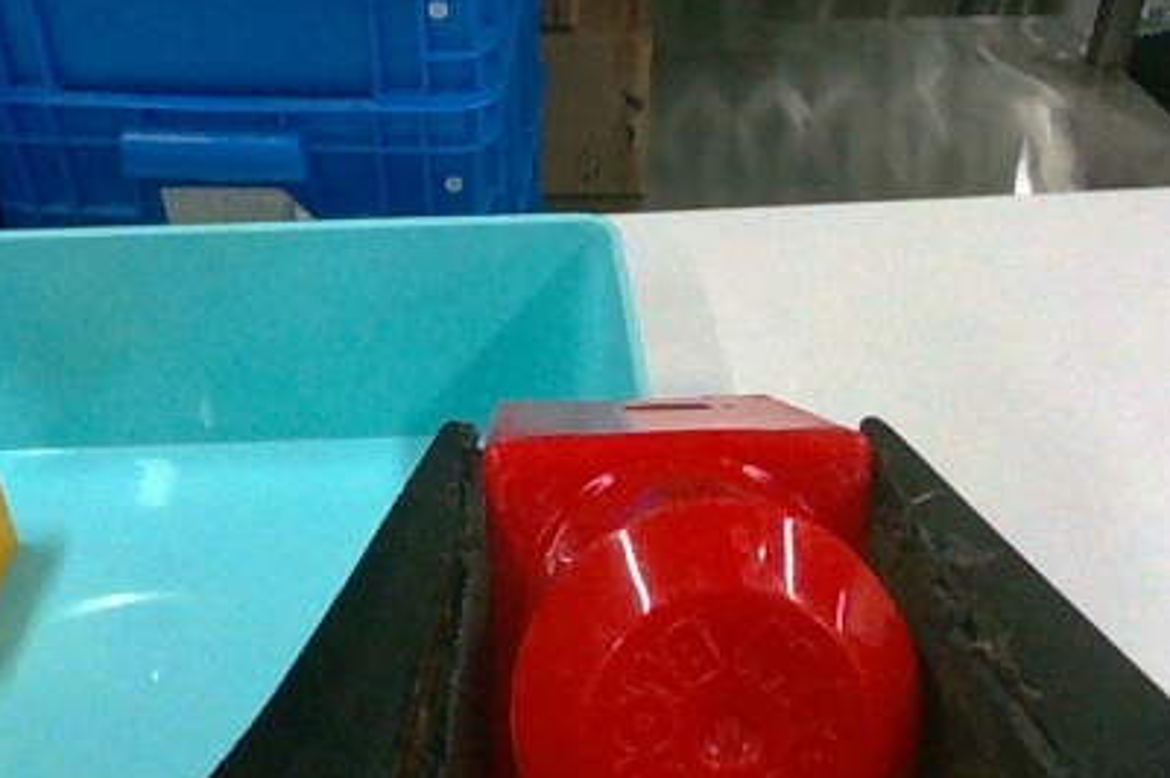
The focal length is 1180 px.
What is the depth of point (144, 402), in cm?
46.5
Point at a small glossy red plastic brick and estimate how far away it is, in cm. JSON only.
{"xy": [703, 656], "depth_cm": 7.1}
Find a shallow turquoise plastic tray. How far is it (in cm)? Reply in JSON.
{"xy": [203, 408], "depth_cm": 46.8}
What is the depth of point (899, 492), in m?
0.088
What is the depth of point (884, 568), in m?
0.088
